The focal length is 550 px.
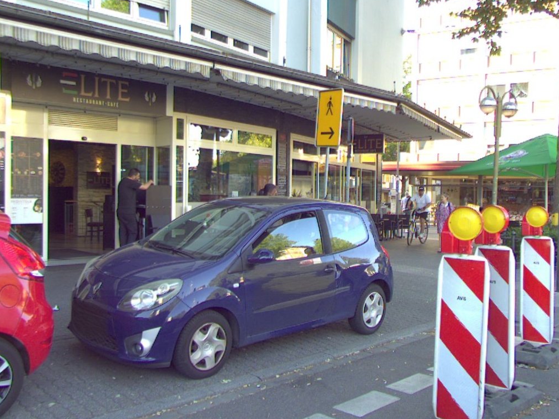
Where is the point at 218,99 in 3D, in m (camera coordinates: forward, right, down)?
(12.21, -1.38, -2.37)

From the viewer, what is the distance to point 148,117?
453 inches

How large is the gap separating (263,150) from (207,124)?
1.78 meters

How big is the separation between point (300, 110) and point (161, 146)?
3720 mm

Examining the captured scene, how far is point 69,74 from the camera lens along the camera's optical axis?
9572 millimetres

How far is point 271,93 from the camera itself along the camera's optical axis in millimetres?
12312

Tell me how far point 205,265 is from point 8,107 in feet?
20.1

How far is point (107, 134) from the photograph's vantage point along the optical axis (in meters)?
10.9

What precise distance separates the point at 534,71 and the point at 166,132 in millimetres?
27780

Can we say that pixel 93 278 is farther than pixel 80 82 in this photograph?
No

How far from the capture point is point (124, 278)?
15.1 ft

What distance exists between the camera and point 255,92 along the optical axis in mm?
11863

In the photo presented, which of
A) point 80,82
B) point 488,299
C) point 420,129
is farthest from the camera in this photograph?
point 420,129

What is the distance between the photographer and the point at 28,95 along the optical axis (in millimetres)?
9104

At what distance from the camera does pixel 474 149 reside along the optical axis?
34.0 meters

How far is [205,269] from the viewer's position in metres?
4.64

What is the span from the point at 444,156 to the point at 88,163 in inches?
966

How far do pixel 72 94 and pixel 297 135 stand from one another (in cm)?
684

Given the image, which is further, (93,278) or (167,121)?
(167,121)

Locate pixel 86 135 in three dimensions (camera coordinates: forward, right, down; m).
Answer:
(10.59, -3.77, -1.40)

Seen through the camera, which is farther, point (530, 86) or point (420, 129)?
point (530, 86)

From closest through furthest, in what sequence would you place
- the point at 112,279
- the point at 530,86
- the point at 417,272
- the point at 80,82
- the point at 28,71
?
the point at 112,279 < the point at 28,71 < the point at 80,82 < the point at 417,272 < the point at 530,86

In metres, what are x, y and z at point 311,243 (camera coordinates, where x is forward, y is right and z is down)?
(5.84, 0.33, 0.34)
